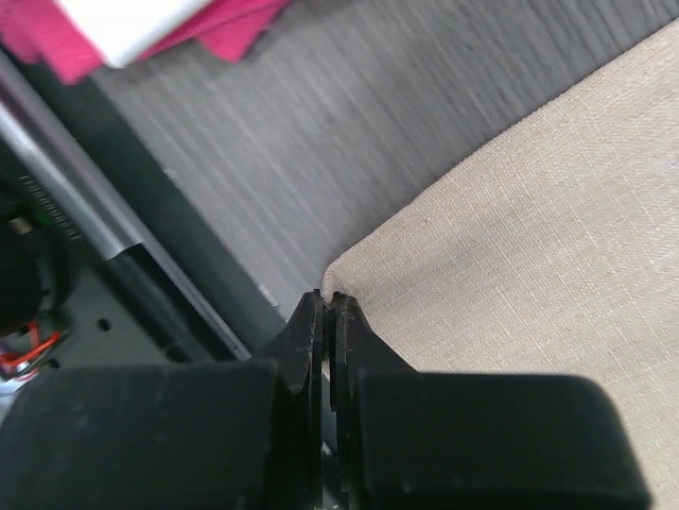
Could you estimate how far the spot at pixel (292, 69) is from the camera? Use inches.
5.4 inches.
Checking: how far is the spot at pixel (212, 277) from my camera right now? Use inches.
7.3 inches.
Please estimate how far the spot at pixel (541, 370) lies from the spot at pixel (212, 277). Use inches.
5.5 inches.
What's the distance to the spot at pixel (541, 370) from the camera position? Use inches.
6.1 inches.
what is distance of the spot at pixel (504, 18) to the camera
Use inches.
4.7 inches.
